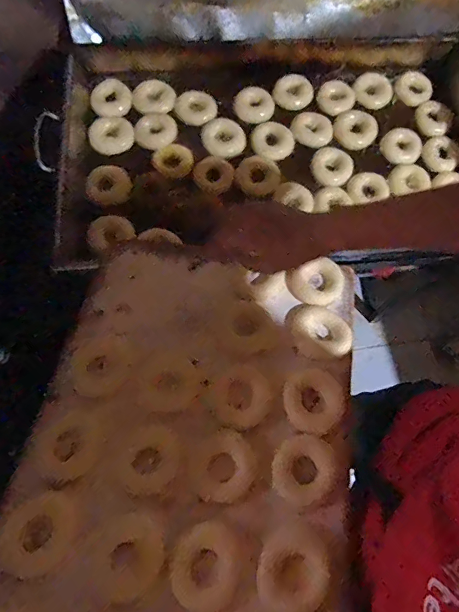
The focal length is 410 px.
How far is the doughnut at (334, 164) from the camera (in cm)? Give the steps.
Edge pixels: (309, 166), (354, 166)
True span ~ 9.5 cm
Span in pixels = 354 - 309 = 45 px
Distance = focal length * true span / span in pixels = 410 * 9.5 / 45 = 86.6 cm
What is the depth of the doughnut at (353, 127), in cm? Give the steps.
Edge pixels: (333, 130), (378, 130)
True span ~ 10.1 cm
Span in pixels = 378 - 333 = 45 px
Distance = focal length * true span / span in pixels = 410 * 10.1 / 45 = 92.0 cm
